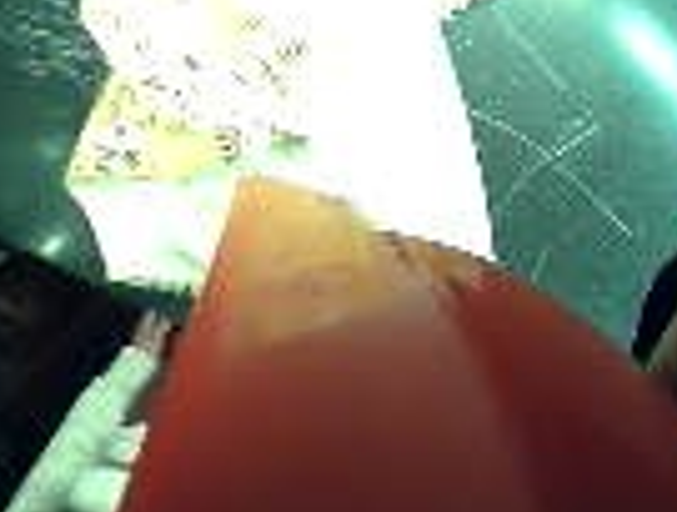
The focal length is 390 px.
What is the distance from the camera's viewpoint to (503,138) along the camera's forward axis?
24.5 cm

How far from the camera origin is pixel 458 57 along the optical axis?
0.226 m

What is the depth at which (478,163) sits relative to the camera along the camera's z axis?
0.835 ft

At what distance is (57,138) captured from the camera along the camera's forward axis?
0.960 ft

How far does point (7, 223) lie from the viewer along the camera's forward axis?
1.195 feet

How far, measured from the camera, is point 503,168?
0.254m

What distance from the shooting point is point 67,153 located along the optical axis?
0.985 feet

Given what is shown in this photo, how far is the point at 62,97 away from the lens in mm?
271

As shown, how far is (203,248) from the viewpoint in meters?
0.312
